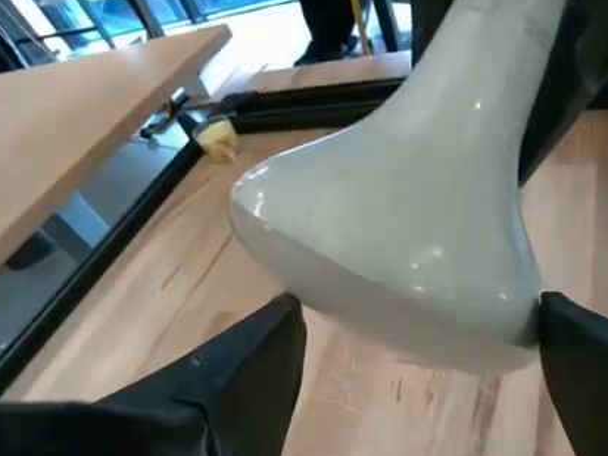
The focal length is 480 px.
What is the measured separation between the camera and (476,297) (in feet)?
0.301

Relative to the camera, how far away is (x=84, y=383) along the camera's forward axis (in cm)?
45.3

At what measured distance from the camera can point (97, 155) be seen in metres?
0.641

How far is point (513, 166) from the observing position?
107 mm

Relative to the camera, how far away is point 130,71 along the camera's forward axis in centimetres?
82.3

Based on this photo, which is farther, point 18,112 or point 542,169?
point 18,112

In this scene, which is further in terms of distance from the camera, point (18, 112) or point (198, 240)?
point (18, 112)

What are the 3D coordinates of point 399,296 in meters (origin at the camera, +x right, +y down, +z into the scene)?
(0.019, 0.013, 0.091)

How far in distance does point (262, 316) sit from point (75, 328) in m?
0.482

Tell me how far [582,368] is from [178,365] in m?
0.069

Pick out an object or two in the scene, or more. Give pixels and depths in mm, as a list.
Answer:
- globe (392, 249): 92 mm

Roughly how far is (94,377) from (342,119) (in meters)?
0.388

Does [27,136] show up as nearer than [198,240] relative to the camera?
No

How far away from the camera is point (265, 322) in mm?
92

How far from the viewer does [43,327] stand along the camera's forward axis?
0.511 metres

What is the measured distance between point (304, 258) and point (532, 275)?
2.01 inches

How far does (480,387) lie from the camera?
11.61 inches

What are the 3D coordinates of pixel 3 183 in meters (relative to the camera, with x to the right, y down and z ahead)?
(-0.371, -0.056, 0.646)
